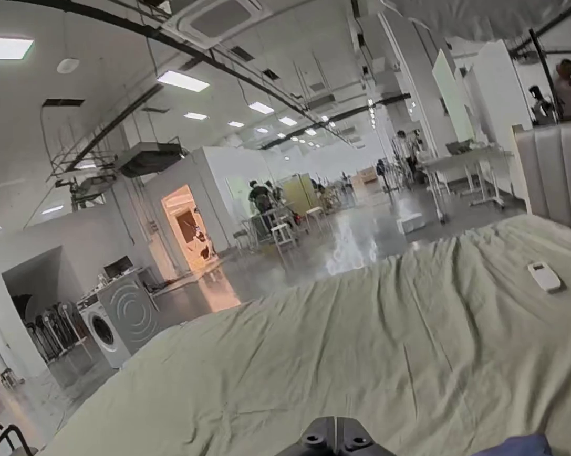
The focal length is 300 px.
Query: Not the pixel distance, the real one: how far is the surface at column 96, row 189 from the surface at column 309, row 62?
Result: I'd say 271.8 inches.
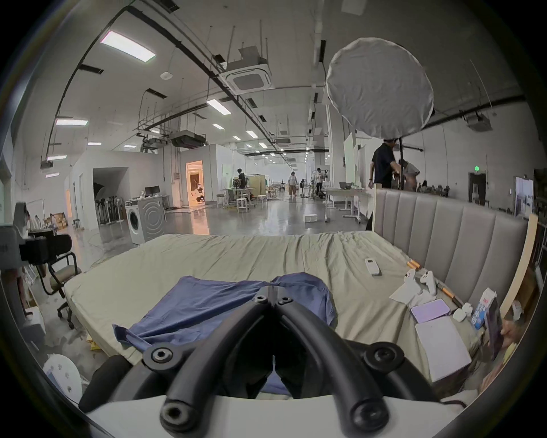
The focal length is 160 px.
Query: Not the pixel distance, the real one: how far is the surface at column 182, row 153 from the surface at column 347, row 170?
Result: I'd say 306.6 inches.
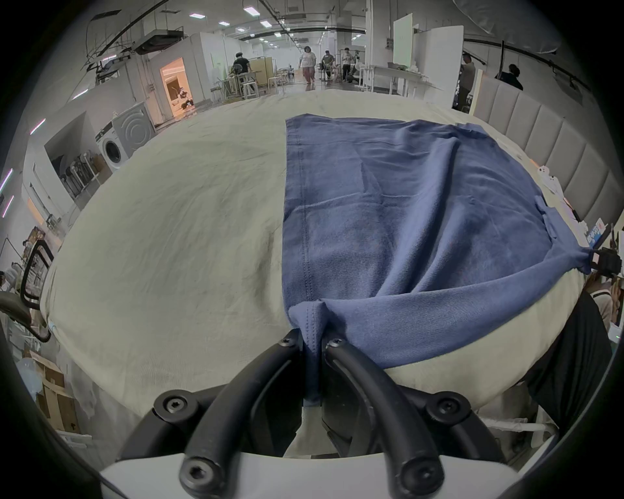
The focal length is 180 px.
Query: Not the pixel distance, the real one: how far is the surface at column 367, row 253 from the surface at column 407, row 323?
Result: I'd say 2.3 inches.
